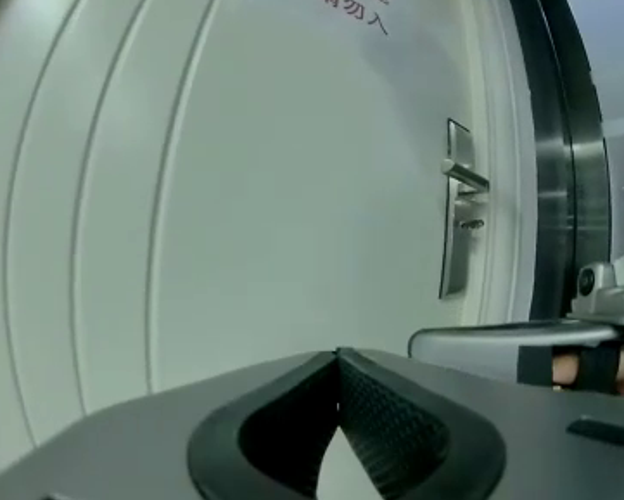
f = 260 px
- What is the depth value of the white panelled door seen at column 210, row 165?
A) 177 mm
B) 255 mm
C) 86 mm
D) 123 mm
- B)
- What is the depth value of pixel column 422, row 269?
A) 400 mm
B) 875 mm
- A)
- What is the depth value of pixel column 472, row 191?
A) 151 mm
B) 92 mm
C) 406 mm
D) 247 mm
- C)
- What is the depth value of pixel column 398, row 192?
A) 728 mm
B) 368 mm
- B)
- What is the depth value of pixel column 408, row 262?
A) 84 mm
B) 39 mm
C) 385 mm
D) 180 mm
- C)
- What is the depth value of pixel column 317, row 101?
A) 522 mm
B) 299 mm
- B)
